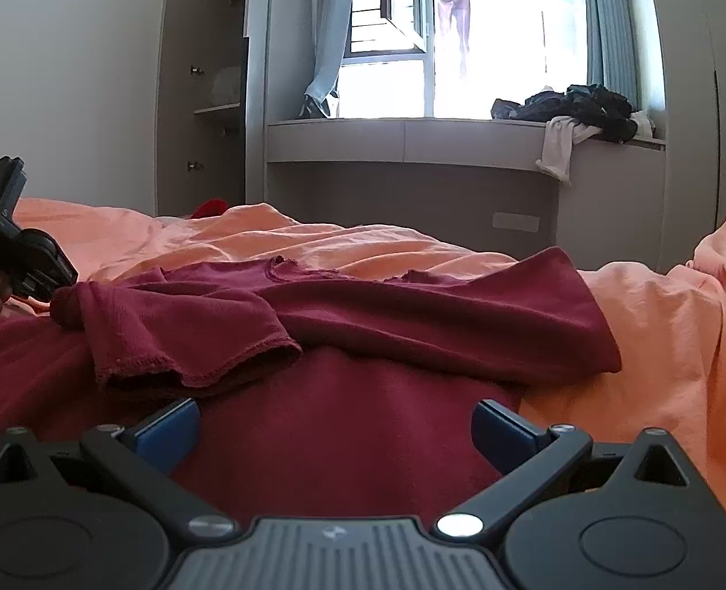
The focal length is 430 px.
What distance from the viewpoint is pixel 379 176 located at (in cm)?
226.5

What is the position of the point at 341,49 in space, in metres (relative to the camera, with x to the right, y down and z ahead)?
(-0.104, -1.373, 2.103)

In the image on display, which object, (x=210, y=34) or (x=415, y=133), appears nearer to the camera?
(x=415, y=133)

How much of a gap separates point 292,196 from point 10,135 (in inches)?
57.43

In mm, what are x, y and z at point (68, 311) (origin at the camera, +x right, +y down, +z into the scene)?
(-160, 8, 192)

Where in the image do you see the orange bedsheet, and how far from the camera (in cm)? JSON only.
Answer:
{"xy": [676, 361], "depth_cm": 23.0}

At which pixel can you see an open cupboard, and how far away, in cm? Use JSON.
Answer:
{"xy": [216, 90], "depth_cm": 211.3}

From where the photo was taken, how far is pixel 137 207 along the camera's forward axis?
6.205ft

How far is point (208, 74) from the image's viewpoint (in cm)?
210.5

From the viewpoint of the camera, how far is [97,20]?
1.382m

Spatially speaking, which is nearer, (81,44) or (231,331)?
(231,331)

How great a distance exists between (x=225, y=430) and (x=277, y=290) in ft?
0.464

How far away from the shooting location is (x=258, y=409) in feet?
0.529

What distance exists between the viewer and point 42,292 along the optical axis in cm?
32.7

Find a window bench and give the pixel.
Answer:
[416, 137]

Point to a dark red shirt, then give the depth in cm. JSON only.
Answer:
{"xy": [360, 401], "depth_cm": 17.4}

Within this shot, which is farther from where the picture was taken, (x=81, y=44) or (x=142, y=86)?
(x=142, y=86)

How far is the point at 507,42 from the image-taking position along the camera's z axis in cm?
215.8

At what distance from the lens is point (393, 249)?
2.016ft

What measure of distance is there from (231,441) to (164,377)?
4.4 cm

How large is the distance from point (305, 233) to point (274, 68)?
158.1 centimetres
